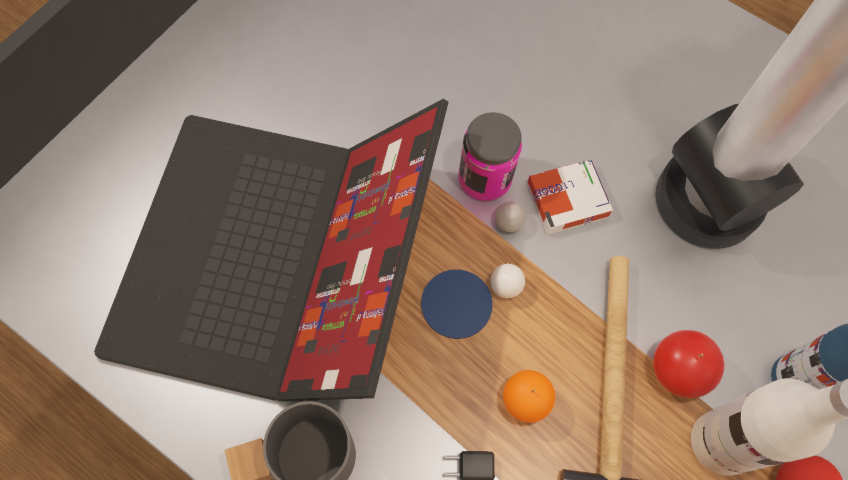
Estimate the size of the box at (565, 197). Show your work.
Real size ~ 9.2 cm
Opposite edges: (536, 205), (603, 187)
Size in pixels = sqrt((603 - 536)**2 + (205 - 187)**2) = 69 px
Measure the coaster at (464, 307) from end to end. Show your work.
Real size ~ 8.9 cm
Opposite edges: (425, 288), (488, 320)
Size in pixels = sqrt((488 - 425)**2 + (320 - 288)**2) = 71 px
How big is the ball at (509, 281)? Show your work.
Real size ~ 4.1 cm
Opposite edges: (490, 281), (524, 281)
Size in pixels = 524 - 490 = 34 px
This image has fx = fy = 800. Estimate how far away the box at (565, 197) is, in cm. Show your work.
Distance = focal length * real size / size in pixels = 800 * 9.2 / 69 = 106.7 cm
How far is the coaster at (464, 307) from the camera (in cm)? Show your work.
Distance = focal length * real size / size in pixels = 800 * 8.9 / 71 = 100.3 cm
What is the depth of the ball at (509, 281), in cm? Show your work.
Distance = focal length * real size / size in pixels = 800 * 4.1 / 34 = 96.5 cm
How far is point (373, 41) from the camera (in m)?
1.141
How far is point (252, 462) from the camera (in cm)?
88.4
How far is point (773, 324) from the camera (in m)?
1.001
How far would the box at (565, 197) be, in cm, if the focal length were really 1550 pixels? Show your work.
Distance = focal length * real size / size in pixels = 1550 * 9.2 / 69 = 206.7 cm
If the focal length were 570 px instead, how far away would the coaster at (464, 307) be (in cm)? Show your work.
Distance = focal length * real size / size in pixels = 570 * 8.9 / 71 = 71.5 cm
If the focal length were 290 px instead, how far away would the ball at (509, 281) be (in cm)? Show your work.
Distance = focal length * real size / size in pixels = 290 * 4.1 / 34 = 35.0 cm
